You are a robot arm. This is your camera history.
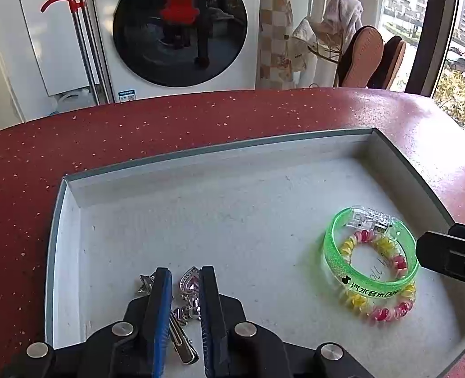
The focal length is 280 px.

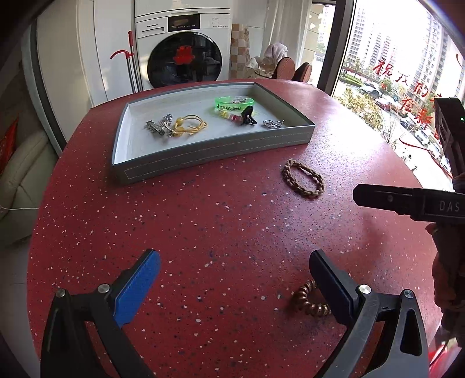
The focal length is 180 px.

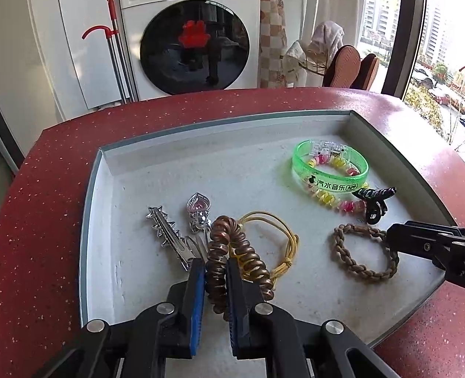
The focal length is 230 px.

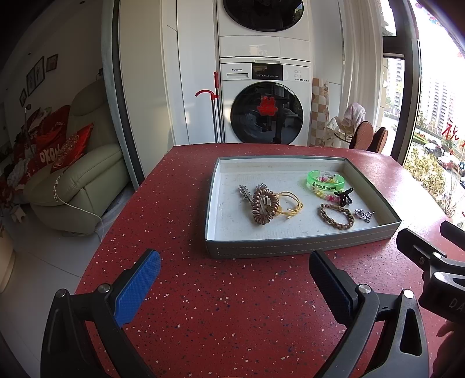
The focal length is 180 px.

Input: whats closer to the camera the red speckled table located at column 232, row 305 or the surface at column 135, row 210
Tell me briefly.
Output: Closer: the red speckled table located at column 232, row 305
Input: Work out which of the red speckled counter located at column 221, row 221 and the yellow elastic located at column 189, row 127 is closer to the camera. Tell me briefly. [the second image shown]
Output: The red speckled counter is in front.
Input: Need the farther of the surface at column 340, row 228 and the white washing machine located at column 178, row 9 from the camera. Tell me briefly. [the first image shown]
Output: That's the white washing machine located at column 178, row 9.
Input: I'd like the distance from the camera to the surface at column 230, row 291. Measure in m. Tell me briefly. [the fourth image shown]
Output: Around 0.176 meters.
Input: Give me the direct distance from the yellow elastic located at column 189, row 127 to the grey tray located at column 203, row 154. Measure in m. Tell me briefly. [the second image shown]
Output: Just about 0.094 meters.
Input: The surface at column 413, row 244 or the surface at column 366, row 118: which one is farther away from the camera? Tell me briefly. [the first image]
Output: The surface at column 366, row 118 is farther.
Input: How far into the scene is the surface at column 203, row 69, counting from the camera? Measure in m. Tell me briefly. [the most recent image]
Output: Maybe 0.919 meters.
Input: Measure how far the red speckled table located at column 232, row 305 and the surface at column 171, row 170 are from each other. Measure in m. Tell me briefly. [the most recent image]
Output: roughly 0.332 meters
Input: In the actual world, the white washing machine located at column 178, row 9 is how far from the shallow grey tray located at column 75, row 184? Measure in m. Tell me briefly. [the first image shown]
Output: Around 0.888 meters, point to point.
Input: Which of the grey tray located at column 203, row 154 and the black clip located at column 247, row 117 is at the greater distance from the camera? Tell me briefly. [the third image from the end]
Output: The black clip is more distant.
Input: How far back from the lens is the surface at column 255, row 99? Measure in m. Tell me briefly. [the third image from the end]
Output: The surface at column 255, row 99 sits about 0.359 meters away.
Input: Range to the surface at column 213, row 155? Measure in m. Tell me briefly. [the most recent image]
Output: The camera is 0.454 meters from the surface at column 213, row 155.
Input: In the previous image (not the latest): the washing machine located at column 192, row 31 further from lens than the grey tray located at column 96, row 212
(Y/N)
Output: Y
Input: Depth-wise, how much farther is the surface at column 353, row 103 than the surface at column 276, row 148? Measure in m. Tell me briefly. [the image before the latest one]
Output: Around 0.114 meters deeper.
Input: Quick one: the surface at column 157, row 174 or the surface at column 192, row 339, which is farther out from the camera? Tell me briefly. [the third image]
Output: The more distant is the surface at column 157, row 174.
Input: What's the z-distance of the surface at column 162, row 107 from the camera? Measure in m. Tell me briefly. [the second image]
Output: The surface at column 162, row 107 sits about 0.314 meters away.
